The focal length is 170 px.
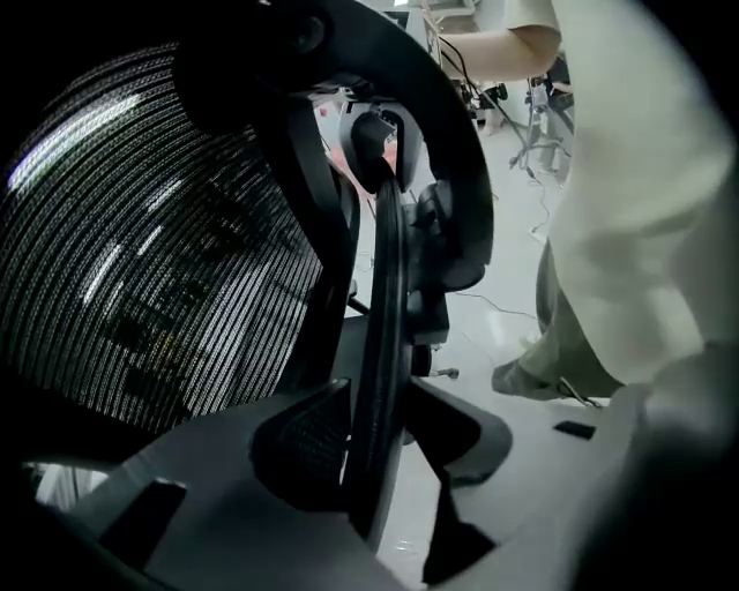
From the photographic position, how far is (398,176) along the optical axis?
17.3 centimetres

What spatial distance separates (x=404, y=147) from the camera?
0.499 ft

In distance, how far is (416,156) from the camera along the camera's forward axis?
0.521 ft
